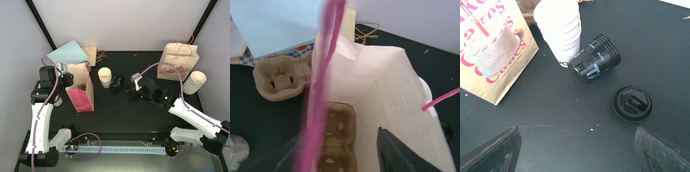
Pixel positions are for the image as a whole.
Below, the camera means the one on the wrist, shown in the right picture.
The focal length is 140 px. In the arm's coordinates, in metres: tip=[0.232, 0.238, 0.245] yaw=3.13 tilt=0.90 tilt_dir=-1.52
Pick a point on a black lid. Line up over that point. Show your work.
Black lid: pixel (631, 104)
Spot straight below the gripper: (585, 148)
Offset right in the picture: about 0.105 m
Offset up in the picture: about 0.086 m
Picture right, in the arm's axes = (cos(yaw), sin(yaw)) = (cos(3.13), sin(3.13)) = (-1.000, 0.012)
Picture up, in the arm's axes = (-sin(yaw), cos(yaw)) = (-0.012, -1.000)
Move = offset right * picture right + offset up * picture up = 0.105 * (-1.000, 0.012) + 0.086 * (-0.012, -1.000) = (-0.106, -0.085) m
Target = tip + move = (0.232, 0.238) + (-0.106, -0.085) = (0.126, 0.153) m
Length of the move = sqrt((-0.106)^2 + (-0.085)^2) = 0.136 m
Lined up already (within 0.02 m)? 0.136 >= 0.02, so no
